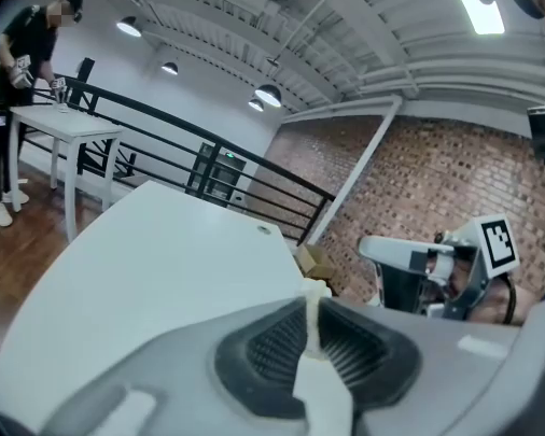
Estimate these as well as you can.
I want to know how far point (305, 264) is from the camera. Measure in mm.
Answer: 1612
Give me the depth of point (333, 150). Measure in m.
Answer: 2.415
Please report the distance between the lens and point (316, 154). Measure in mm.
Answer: 2854
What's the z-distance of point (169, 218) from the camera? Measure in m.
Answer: 0.465
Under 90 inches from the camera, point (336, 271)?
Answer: yes
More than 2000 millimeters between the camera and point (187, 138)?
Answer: yes
